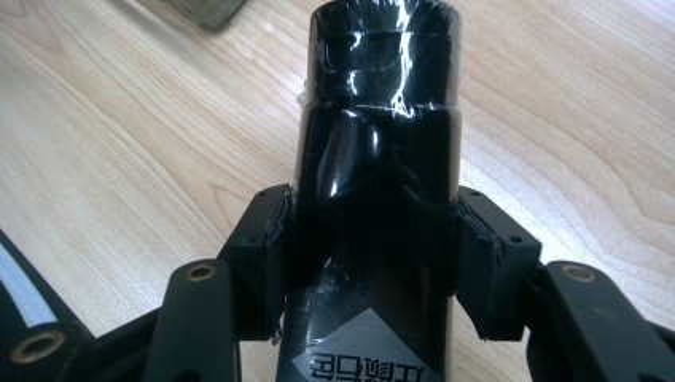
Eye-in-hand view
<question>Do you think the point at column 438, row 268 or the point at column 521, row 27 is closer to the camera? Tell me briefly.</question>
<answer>The point at column 438, row 268, I think.</answer>
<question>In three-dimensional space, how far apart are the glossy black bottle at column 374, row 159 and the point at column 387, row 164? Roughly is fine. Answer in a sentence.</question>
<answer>My estimate is 3 mm.</answer>
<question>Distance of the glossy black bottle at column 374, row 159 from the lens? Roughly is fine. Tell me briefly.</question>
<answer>Looks like 75 mm.</answer>
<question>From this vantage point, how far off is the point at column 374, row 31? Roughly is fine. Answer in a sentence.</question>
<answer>The depth is 74 mm.</answer>
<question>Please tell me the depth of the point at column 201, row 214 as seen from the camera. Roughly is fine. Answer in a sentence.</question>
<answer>I'd say 186 mm.</answer>
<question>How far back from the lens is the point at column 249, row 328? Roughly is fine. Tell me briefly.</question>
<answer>Roughly 73 mm from the viewpoint.</answer>
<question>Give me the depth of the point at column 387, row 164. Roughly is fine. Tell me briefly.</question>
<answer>Estimated at 75 mm.</answer>
